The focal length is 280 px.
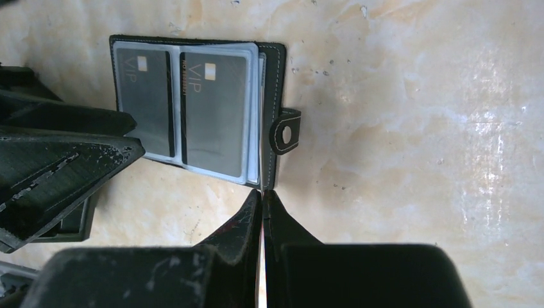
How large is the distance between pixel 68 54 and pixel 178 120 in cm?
14.7

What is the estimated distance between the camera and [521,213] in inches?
5.89

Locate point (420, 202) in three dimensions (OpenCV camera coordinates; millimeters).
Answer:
(91, 29, 170)

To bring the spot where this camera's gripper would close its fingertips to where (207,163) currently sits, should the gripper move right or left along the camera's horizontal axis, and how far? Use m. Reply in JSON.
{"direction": "left", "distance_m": 0.046}

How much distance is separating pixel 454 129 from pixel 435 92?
23 millimetres

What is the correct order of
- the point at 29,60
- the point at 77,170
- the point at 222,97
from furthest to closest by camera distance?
the point at 29,60 > the point at 222,97 > the point at 77,170

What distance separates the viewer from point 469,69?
14.2cm

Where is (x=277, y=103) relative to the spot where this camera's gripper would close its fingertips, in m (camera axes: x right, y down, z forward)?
(0.007, -0.055, 0.037)

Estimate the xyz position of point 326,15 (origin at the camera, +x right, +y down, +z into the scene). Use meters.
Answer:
(0.032, -0.083, 0.163)

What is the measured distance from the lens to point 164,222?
274 millimetres

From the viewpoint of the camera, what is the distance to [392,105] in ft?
0.531

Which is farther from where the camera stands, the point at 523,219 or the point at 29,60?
the point at 29,60

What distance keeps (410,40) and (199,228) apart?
0.723ft

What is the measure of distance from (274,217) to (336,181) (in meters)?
0.098

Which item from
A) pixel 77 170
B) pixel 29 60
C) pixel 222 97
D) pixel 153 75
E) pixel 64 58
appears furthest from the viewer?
pixel 29 60

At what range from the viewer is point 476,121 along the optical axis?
0.147m

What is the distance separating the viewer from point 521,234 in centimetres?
15.2

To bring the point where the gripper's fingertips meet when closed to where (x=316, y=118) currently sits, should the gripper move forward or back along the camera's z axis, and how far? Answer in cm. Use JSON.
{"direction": "forward", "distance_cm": 3.4}

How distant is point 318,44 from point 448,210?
0.127 meters

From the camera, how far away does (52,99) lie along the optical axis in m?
0.287

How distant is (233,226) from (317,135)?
4.27 inches

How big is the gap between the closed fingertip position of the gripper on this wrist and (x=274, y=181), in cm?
5.9

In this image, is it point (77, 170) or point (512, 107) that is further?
point (77, 170)

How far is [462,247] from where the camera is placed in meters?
0.167

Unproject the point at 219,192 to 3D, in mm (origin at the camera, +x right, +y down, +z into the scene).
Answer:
(-44, 31, 234)

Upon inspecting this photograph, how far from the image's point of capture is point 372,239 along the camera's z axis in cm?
18.9

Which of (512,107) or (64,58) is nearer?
(512,107)
